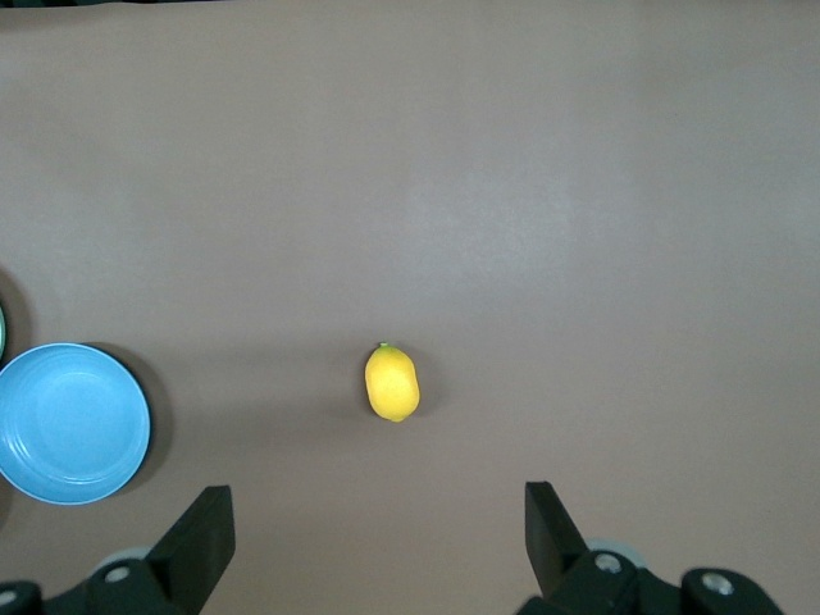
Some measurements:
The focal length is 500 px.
Moving the smooth oval lemon located at (393, 396) toward the blue plate located at (74, 422): is that a move to the left or to the right in this view? -> left
Does the smooth oval lemon located at (393, 396) have a width smaller than 0.03 metres? -> No
